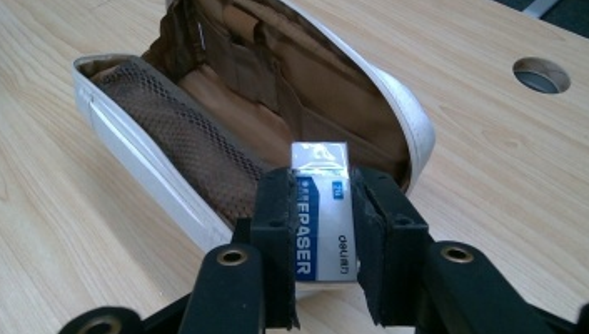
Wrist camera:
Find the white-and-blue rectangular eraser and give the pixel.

<322, 212>

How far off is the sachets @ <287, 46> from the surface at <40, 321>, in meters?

I can't tell, because I don't see any sachets.

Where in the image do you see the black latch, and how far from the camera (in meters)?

This photo doesn't show any black latch.

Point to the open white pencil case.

<191, 129>

